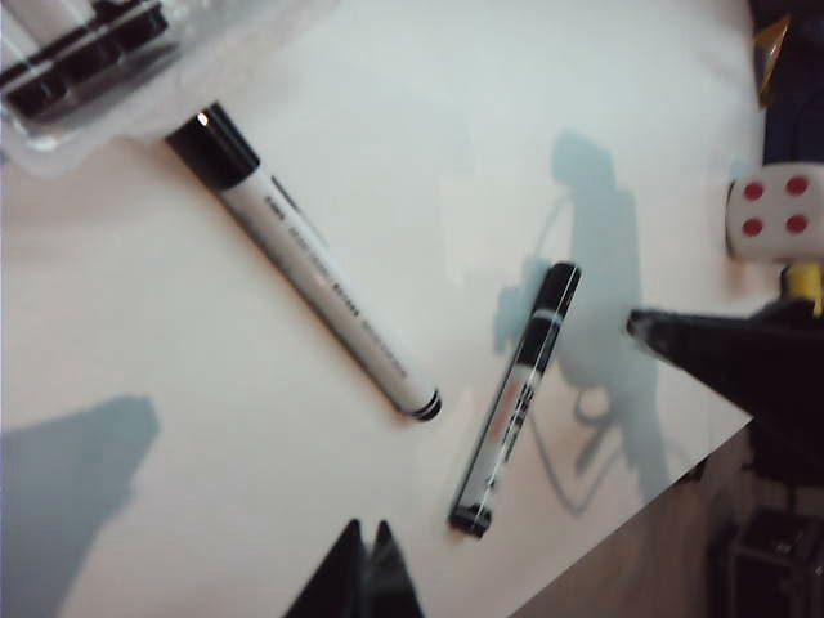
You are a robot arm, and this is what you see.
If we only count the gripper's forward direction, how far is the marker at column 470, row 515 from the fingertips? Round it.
Something like 0.11 metres.
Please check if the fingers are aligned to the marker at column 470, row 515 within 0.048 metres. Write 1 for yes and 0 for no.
0
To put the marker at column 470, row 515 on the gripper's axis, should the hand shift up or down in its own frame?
You'd move down.
